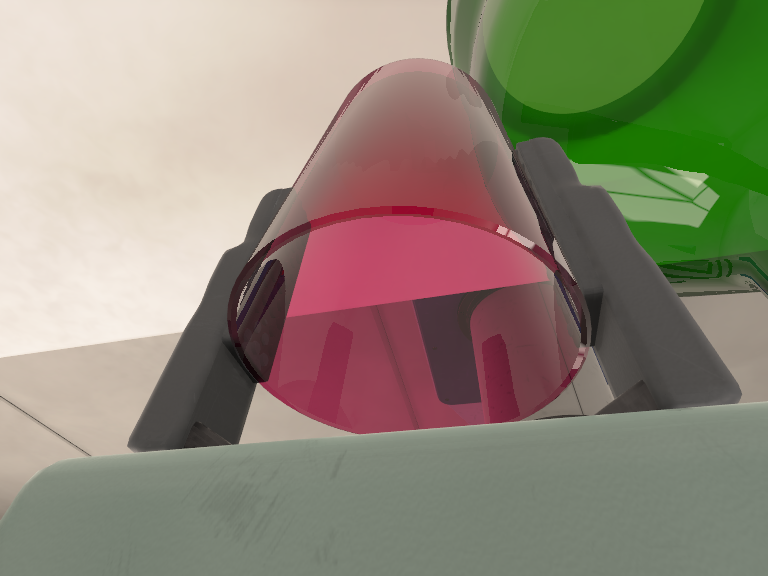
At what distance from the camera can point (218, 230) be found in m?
0.37

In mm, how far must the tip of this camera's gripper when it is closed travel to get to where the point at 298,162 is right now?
212

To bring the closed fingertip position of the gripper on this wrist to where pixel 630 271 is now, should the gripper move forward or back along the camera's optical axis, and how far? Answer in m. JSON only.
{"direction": "back", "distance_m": 0.059}

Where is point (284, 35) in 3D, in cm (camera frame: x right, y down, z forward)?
(-6.2, -15.7, 26.2)

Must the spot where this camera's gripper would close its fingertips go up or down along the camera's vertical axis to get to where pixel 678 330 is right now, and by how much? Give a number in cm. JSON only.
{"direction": "down", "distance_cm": 4.0}

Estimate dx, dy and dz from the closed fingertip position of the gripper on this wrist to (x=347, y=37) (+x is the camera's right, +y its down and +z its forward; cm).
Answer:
(-2.9, -12.2, 13.1)

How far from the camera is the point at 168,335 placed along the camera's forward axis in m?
1.13

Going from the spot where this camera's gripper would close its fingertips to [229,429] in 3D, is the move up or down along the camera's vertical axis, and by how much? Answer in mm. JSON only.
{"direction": "down", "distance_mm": 61}

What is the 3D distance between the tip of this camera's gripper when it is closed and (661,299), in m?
0.08

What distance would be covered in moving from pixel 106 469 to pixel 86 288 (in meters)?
0.46

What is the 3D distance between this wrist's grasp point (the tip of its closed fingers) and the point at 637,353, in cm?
8.7

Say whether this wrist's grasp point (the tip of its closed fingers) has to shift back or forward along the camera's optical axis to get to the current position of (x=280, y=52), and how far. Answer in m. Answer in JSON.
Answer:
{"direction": "forward", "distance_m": 0.138}

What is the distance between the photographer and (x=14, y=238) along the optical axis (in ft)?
1.25

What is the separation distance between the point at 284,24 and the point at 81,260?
0.29 metres

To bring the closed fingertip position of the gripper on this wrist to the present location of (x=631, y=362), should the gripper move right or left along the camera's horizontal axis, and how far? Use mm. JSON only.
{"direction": "right", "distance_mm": 31}

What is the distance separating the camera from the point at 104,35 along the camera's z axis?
26.6cm

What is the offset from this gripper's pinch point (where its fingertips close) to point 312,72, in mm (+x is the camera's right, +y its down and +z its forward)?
(-53, -108, 146)

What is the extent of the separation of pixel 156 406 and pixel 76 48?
0.31 metres

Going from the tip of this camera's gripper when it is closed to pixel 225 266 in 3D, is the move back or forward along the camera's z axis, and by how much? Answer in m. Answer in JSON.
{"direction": "back", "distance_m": 0.029}

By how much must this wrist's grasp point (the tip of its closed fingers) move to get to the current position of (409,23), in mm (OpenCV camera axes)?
(9, -127, 125)
